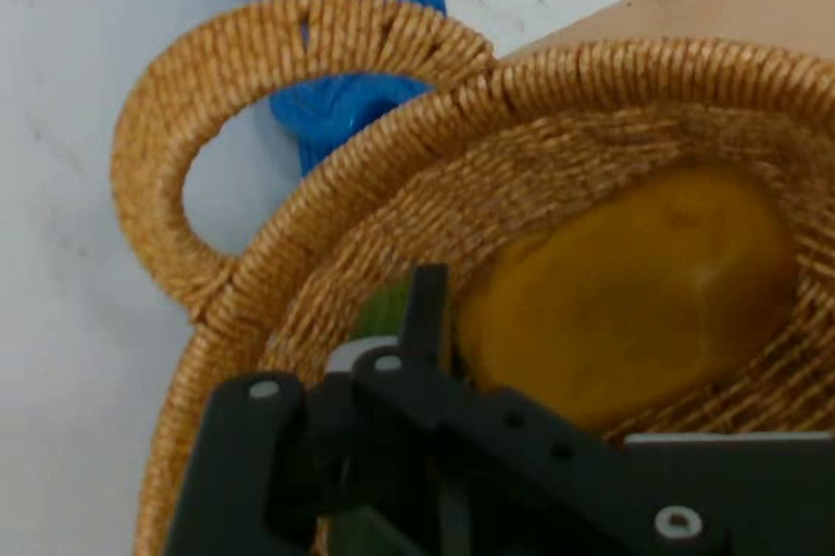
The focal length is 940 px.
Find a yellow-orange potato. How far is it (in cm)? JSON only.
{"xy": [633, 298], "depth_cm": 22.6}
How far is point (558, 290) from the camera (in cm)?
23.5
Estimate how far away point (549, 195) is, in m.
0.28
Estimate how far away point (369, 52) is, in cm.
21.2
